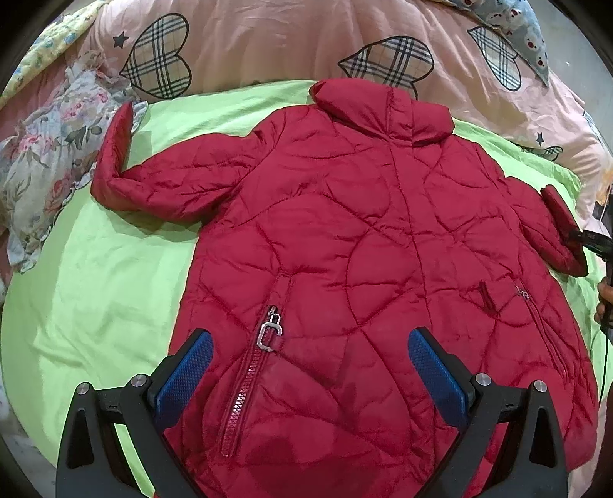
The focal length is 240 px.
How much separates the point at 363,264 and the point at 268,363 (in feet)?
0.364

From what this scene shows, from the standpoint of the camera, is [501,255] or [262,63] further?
[262,63]

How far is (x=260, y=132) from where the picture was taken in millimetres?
284

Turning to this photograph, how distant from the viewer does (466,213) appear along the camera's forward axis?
0.799 ft

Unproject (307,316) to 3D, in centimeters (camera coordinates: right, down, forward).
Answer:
(0.0, 4.9, 16.8)

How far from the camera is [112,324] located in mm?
169

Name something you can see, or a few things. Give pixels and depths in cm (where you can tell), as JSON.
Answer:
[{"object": "red quilted jacket", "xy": [365, 237]}, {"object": "green sheet", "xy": [99, 291]}, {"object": "floral cloth", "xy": [49, 152]}, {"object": "zip pocket", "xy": [253, 368], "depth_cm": 14.5}]

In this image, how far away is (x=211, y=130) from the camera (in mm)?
318

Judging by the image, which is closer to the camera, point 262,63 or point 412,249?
point 412,249

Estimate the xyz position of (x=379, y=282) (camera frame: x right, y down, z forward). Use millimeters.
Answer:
(60, 27, 190)

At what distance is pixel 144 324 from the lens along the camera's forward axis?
0.580 ft

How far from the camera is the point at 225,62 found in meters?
0.302

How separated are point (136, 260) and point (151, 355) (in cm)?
10.9

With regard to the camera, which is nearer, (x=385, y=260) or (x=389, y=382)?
(x=389, y=382)

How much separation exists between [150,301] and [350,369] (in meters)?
0.190

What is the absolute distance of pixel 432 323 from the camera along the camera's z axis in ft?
0.569

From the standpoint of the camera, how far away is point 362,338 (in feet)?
0.534

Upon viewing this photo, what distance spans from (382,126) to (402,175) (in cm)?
8.8
